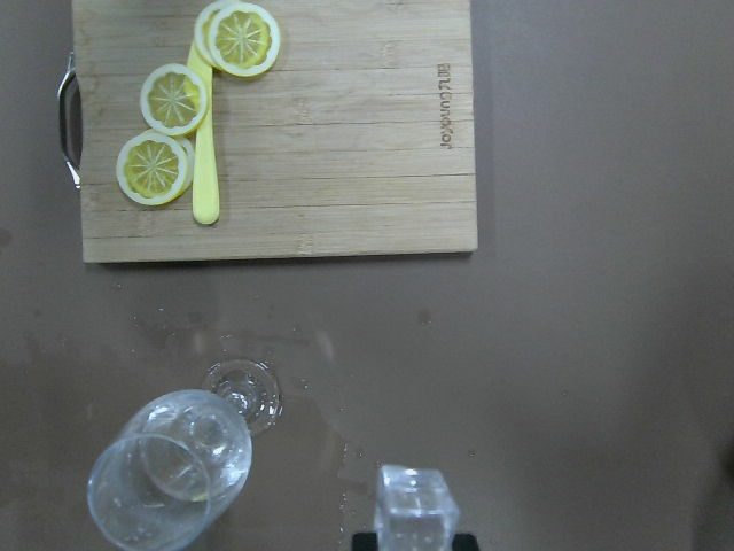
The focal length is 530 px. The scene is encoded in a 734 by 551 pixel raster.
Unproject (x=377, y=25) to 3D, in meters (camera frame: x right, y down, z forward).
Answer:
(0.008, -0.204, 0.437)

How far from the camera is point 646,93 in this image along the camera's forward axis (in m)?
0.454

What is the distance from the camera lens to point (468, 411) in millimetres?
459

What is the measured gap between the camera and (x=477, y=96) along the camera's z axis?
0.454 m

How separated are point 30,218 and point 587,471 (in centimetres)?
52.8

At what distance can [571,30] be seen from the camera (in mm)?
453

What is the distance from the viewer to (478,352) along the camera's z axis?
0.458 meters

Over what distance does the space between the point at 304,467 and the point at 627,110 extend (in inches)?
16.32

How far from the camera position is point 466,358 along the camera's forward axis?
458mm

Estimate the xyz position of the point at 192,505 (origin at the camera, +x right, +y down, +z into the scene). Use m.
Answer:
(-0.095, 0.124, 0.285)

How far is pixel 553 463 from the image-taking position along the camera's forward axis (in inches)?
18.07

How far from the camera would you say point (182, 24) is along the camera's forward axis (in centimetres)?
43.7

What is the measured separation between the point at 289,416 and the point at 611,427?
27.9cm

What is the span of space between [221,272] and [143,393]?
4.90 inches

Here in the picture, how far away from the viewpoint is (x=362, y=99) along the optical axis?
0.438 m

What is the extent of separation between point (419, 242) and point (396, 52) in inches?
6.23

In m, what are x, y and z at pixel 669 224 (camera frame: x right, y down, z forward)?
(0.259, -0.042, 0.455)

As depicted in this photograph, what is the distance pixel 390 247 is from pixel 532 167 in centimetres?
14.2
